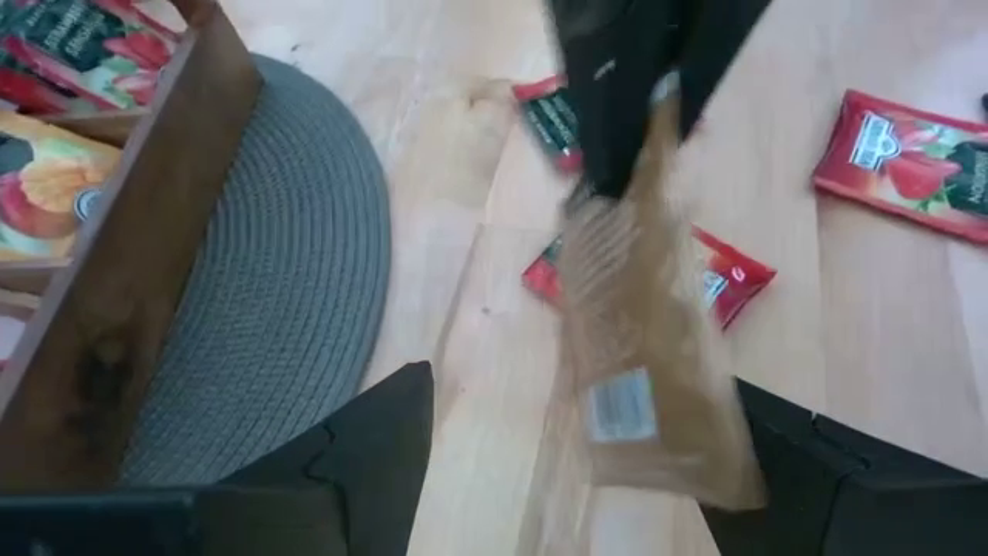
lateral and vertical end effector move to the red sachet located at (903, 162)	161 millimetres to the right / 32 millimetres up.
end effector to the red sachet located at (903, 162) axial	118 millimetres.
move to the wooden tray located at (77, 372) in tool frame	153 millimetres to the left / 31 millimetres down / 50 millimetres forward.
